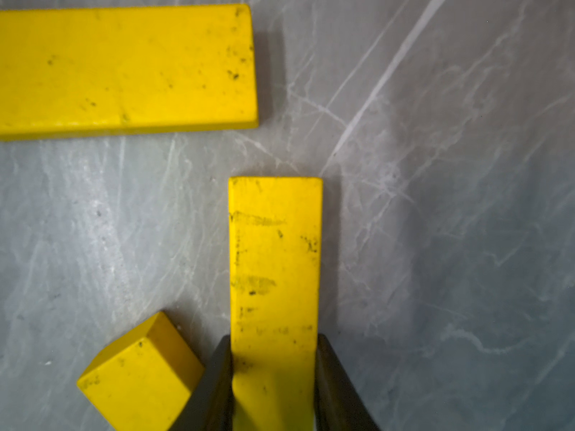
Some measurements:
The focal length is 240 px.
**Question:** I'm trying to figure out if the yellow block near (274,253) or the spot at (524,298) is closer to the camera. Which?
**Answer:** The yellow block near (274,253).

**Question:** distance camera the spot at (53,191)
[m]
**Answer:** 0.080m.

**Question:** What's the length of the vector from the spot at (5,356) to the yellow block near (274,253)? [m]
**Answer:** 0.110m.

